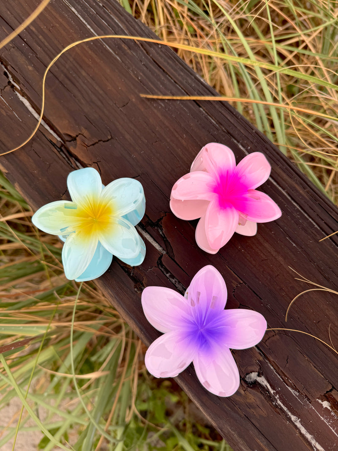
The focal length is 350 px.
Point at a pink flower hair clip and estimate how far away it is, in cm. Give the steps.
Pixel: (200, 332)
Opposite edges: (147, 287), (238, 373)
Apparent span = √((238 - 147)² + (373 - 287)²) = 125 px
Actual span ≈ 7.6 cm
Distance from the camera = focal length × actual span / apparent span = 350 × 7.6 / 125 = 21.3 cm
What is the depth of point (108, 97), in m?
0.239
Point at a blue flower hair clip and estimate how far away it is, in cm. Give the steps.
Pixel: (96, 224)
Opposite edges: (68, 278), (118, 179)
Apparent span = √((118 - 68)² + (278 - 179)²) = 111 px
Actual span ≈ 6.6 cm
Distance from the camera = focal length × actual span / apparent span = 350 × 6.6 / 111 = 20.8 cm
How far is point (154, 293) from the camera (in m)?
0.212
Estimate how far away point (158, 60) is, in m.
0.243
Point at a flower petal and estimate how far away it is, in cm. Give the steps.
Pixel: (207, 294)
Opposite edges: (203, 322), (211, 265)
Apparent span = √((211 - 203)² + (322 - 265)²) = 58 px
Actual span ≈ 3.5 cm
Distance from the camera = focal length × actual span / apparent span = 350 × 3.5 / 58 = 21.1 cm
